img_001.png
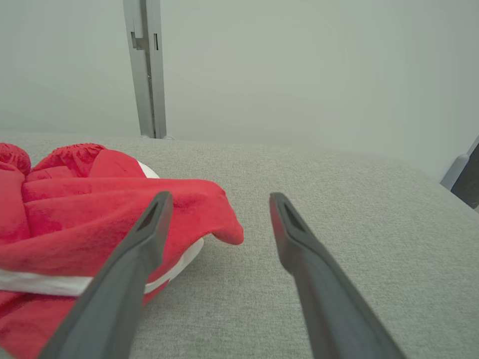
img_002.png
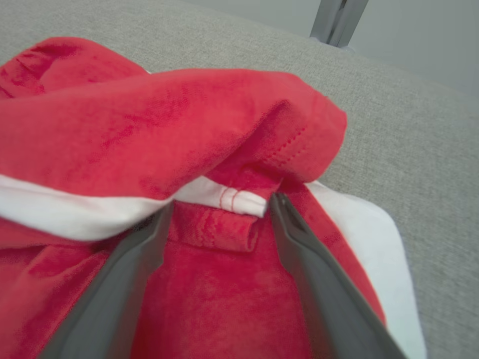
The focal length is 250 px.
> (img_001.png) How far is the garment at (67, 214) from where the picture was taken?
14.7 centimeters from the camera.
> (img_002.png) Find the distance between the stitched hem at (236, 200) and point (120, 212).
I get 4.5 centimeters.
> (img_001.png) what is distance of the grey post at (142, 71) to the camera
Looks like 60.5 centimeters.
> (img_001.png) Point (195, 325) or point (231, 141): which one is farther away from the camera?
That would be point (231, 141).
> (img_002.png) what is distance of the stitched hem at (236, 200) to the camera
Close to 10.0 centimeters.
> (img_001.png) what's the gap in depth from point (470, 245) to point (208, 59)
It's 32.5 centimeters farther away.
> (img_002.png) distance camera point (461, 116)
It's roughly 19.5 centimeters from the lens.
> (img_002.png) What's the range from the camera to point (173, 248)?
Roughly 10.2 centimeters from the viewpoint.
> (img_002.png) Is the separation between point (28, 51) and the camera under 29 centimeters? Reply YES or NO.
YES
